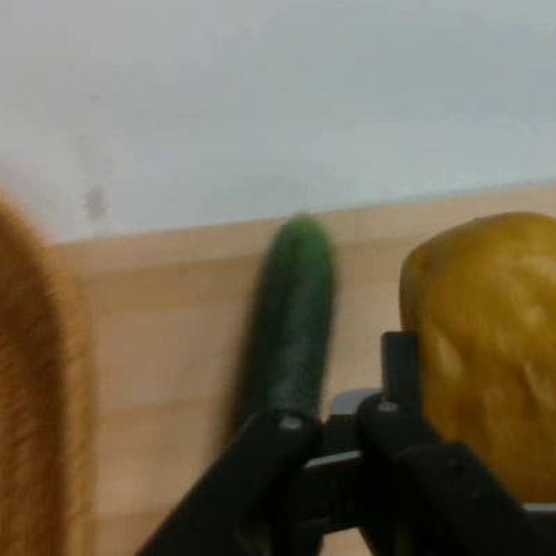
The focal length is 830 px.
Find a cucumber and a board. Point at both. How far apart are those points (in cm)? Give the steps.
Cucumber: at (291, 311), depth ≈ 37.3 cm
Board: at (166, 293), depth ≈ 41.7 cm
Gap in the image plane ≈ 6.7 cm
Depth gap = 41.7 − 37.3 = 4.4 cm
Distance = √(gap in the image plane² + depth gap²) = √(6.7² + 4.4²) = 8.0 cm
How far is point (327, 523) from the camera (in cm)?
13.1
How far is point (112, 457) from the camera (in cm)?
38.0
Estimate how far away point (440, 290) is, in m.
0.172
